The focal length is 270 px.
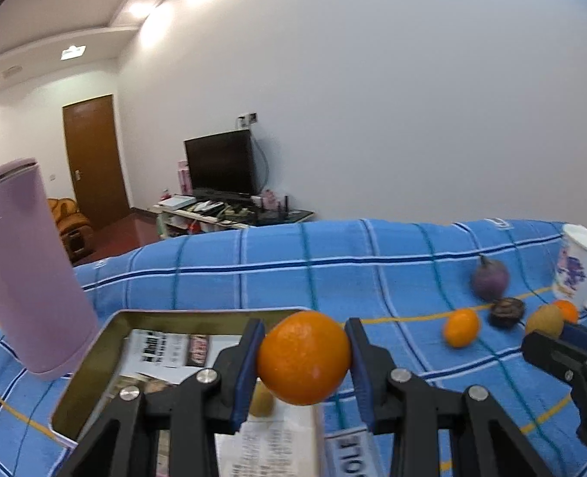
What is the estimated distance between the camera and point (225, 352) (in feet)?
0.295

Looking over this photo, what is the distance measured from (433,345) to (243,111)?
1865 millimetres

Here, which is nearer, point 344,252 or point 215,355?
point 215,355

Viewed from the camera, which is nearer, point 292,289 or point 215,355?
point 215,355

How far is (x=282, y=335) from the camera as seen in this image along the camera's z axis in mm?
95

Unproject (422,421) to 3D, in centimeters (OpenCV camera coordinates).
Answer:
(3.4, 4.8, 5.1)

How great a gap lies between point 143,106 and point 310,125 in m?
2.471

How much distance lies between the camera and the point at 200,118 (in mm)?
2007

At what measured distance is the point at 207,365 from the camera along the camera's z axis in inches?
8.41

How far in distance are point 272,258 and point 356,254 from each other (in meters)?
0.100

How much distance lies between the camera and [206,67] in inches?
69.36

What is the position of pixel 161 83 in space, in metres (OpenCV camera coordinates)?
(-1.412, -1.679, 2.217)

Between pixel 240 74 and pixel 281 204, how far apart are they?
101.6 centimetres

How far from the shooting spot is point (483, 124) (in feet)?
2.859

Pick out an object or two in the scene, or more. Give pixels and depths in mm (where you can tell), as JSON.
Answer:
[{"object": "small green-yellow fruit", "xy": [262, 400], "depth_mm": 161}, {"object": "open tin box", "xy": [91, 352], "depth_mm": 169}, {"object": "tall pink cylinder", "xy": [26, 266]}]

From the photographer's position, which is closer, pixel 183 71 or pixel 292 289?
pixel 292 289

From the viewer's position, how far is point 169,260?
308mm

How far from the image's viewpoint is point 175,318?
22.6cm
